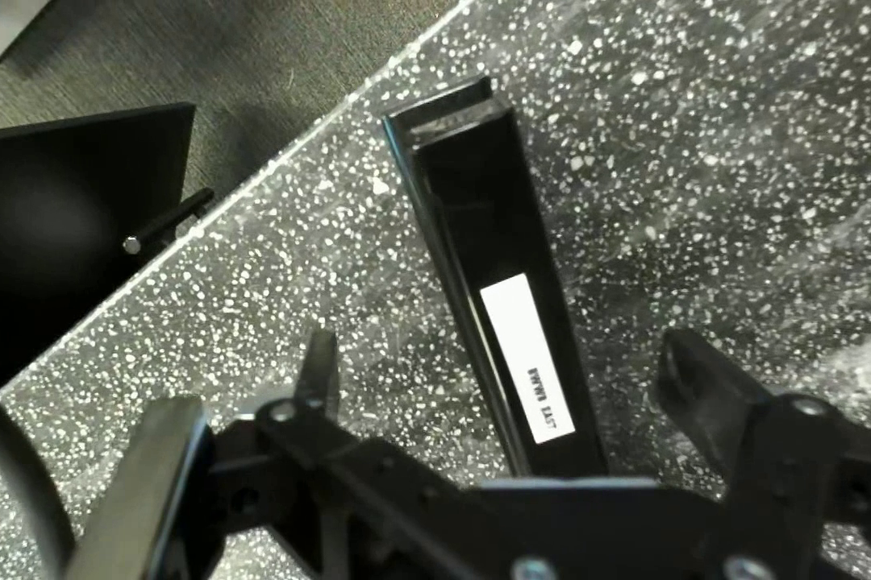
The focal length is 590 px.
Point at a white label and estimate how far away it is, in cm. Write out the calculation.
Pixel: (509, 303)
Opposite edges: (508, 366), (549, 352)
Span in pixels = sqrt((549 - 508)^2 + (366 - 352)^2) = 43 px
True span ≈ 1.3 cm
Distance = focal length * true span / span in pixels = 590 * 1.3 / 43 = 17.8 cm
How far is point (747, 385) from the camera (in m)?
0.129
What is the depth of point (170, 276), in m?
0.218
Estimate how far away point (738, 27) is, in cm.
18.9
